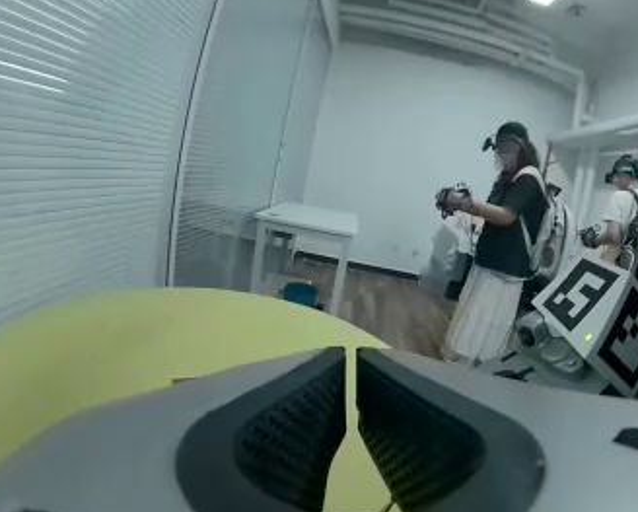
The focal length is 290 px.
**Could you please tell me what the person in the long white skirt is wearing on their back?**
The person in the long white skirt has a light-coloured backpack on their back.

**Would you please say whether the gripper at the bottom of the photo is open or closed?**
The gripper looks nearly closed, with just a narrow gap between its fingertips.

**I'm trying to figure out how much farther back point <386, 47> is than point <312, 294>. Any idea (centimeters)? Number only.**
60.3

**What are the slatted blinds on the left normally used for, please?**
Blocking light and giving privacy

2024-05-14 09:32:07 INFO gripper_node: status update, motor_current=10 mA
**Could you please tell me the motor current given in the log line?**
The motor current in the log line is 10 mA.

